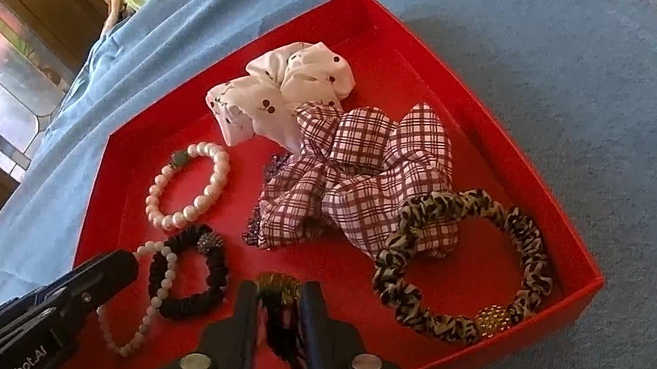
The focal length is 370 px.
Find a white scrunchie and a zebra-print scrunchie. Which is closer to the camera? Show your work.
White scrunchie: at (299, 73), depth ~ 20.0 cm
Zebra-print scrunchie: at (439, 205), depth ~ 10.9 cm
Depths: 10.9 < 20.0
Closer: zebra-print scrunchie
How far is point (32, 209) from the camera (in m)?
0.385
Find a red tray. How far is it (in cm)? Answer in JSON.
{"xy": [395, 73], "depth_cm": 20.4}
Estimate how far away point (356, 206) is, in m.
0.128
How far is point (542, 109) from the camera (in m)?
0.140
